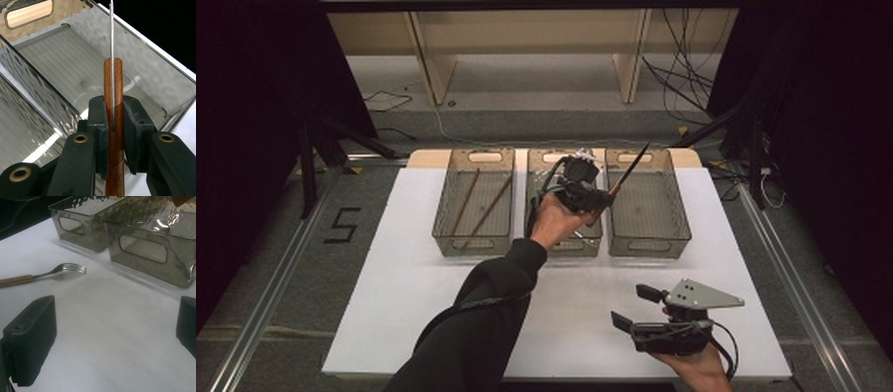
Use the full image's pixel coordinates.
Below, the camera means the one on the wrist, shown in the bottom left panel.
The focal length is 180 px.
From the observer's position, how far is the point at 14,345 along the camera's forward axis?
0.212ft

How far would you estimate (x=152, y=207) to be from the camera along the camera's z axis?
1.222ft

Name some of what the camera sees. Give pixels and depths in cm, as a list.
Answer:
- wood-handled fork (34, 277): 33.4 cm

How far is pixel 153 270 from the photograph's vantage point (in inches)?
10.56

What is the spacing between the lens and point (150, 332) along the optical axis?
211 millimetres

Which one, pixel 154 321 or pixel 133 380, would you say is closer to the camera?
pixel 133 380

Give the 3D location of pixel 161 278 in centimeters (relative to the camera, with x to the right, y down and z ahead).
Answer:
(9.5, -2.4, 26.6)

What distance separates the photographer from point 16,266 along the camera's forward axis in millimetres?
385

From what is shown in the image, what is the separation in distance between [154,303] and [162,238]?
85 mm

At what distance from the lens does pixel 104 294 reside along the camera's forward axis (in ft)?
0.895

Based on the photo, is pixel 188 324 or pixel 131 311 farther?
pixel 131 311

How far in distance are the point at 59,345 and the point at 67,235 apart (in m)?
0.273

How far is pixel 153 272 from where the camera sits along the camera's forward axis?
27.1 centimetres

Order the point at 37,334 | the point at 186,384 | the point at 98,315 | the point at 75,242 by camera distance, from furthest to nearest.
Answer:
the point at 75,242 > the point at 98,315 > the point at 186,384 > the point at 37,334

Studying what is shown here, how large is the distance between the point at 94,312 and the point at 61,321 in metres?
0.047

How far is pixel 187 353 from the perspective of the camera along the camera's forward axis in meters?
0.185

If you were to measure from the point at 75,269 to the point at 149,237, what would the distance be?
0.147 metres

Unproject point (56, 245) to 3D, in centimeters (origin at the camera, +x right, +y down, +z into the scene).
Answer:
(-9.8, -11.6, 42.3)
